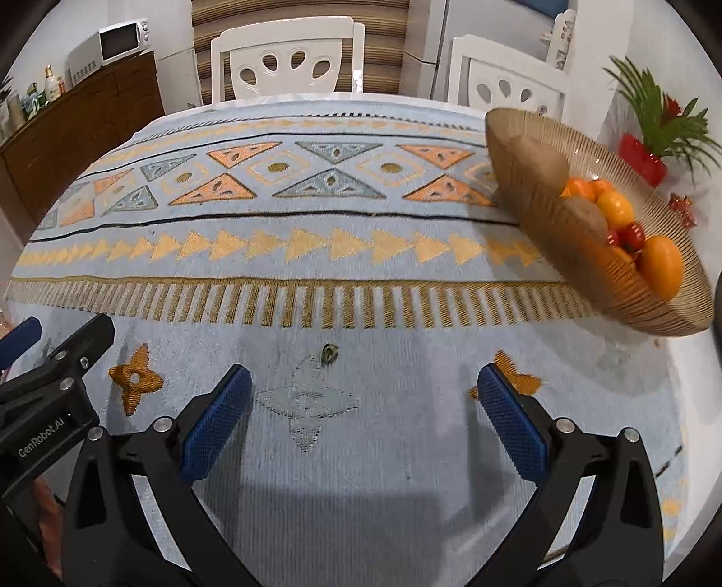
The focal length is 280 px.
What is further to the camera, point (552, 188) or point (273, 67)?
point (273, 67)

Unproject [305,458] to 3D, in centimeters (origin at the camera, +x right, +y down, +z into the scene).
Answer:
(-2.4, 7.2, 10.2)

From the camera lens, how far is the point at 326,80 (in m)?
0.51

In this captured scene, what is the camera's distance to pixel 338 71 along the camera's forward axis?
503 mm

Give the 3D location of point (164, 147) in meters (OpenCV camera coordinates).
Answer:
(-0.255, -0.184, 0.259)

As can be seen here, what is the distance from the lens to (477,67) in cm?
44.6

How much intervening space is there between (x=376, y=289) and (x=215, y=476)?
12.8cm

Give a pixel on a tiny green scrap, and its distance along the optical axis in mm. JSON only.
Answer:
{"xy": [330, 353], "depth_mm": 130}

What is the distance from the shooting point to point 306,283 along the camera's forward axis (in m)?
0.15

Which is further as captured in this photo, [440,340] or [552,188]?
[552,188]

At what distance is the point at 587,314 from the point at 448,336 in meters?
0.12

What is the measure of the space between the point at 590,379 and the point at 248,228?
0.816 ft

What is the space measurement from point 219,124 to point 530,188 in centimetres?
35.6

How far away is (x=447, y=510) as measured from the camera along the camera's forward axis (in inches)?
3.50

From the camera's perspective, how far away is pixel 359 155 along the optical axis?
239 millimetres

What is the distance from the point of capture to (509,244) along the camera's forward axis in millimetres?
186

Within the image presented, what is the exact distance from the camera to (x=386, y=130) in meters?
0.27

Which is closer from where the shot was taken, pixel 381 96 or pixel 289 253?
pixel 289 253

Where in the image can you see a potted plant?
[659, 136]

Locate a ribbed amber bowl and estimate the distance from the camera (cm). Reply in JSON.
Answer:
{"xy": [564, 253], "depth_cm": 12.4}
